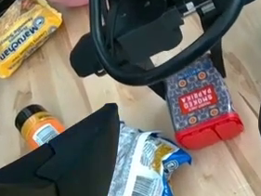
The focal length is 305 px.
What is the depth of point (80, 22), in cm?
51.2
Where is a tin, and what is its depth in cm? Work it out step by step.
Pixel: (203, 103)
Endpoints: (170, 116), (229, 91)
Size in pixels = sqrt((229 - 170)**2 + (116 - 91)**2) = 64 px
True size ~ 6.5 cm
Distance = focal length * true size / size in pixels = 305 * 6.5 / 64 = 31.0 cm
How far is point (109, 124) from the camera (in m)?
0.090
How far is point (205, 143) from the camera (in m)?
0.315
